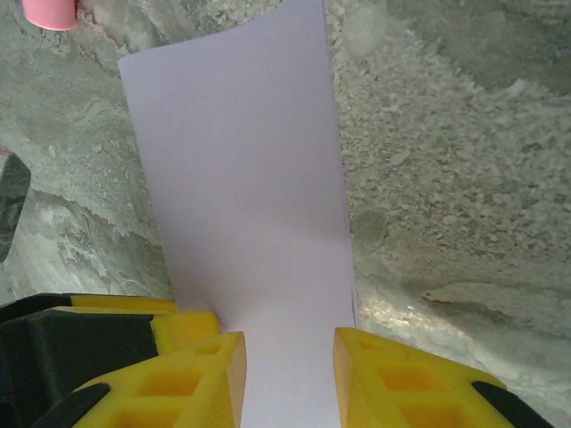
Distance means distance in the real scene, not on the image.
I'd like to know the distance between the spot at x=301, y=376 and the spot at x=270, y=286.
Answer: 1.6 in
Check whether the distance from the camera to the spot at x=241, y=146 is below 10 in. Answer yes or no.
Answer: yes
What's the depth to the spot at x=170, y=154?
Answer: 6.3 in
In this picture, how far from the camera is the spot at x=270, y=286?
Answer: 5.5 in
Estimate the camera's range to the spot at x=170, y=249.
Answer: 7.3 in
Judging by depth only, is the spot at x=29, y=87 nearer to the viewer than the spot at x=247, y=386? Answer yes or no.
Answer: no
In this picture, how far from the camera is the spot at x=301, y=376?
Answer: 5.6 in
